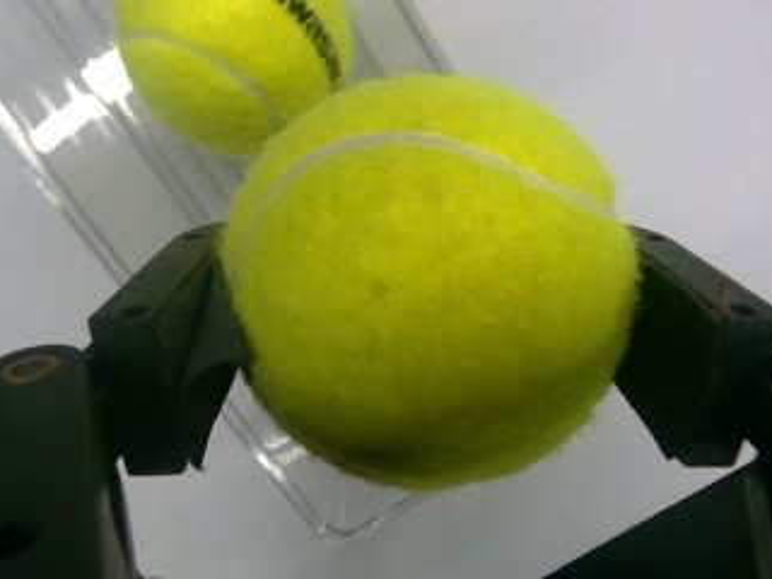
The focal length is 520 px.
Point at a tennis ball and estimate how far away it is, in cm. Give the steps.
Pixel: (235, 63)
Edge pixels: (131, 77), (343, 77)
Apparent size = 343 − 131 = 212 px
Real size ≈ 5.6 cm
Depth = focal length × real size ÷ apparent size = 520 × 5.6 ÷ 212 = 13.7 cm
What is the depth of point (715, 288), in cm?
8.3
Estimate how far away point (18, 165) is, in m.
0.191
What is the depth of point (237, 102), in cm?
13.4
